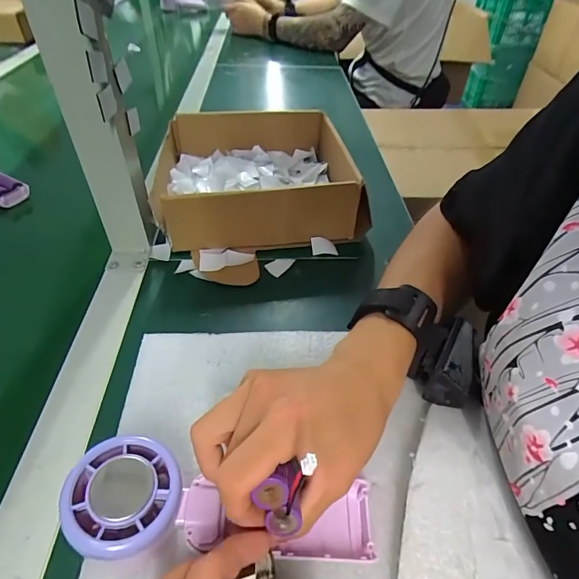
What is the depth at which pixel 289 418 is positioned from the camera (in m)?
0.193

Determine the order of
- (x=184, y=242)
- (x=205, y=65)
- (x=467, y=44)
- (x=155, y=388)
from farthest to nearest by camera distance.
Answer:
(x=467, y=44), (x=205, y=65), (x=184, y=242), (x=155, y=388)

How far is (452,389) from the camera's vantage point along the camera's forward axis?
0.903 feet

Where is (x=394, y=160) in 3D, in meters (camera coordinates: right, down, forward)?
(0.222, -0.272, 0.841)

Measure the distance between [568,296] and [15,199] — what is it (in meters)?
0.572

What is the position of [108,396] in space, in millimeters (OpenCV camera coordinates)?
(-141, 83, 310)

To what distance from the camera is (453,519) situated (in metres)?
0.227

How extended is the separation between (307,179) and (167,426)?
0.354m

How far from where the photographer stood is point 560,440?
7.58 inches

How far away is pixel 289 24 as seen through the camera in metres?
1.045

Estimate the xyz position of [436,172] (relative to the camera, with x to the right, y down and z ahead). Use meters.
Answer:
(0.320, -0.255, 0.869)

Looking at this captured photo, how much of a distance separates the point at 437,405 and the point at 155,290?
10.66 inches

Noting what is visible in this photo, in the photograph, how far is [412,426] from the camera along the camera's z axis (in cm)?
28.3

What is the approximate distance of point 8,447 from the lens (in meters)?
0.768

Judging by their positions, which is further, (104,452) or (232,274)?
(232,274)

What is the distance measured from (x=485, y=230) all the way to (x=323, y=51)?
917 mm

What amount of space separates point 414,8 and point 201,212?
43.30 inches

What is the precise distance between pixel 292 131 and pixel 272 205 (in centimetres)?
23.0

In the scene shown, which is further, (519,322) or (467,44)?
(467,44)

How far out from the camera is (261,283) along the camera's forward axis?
0.399 meters

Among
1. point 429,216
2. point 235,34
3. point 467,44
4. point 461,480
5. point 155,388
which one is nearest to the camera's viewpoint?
point 461,480

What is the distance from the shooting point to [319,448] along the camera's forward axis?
0.670ft

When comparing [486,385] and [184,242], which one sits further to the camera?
[184,242]
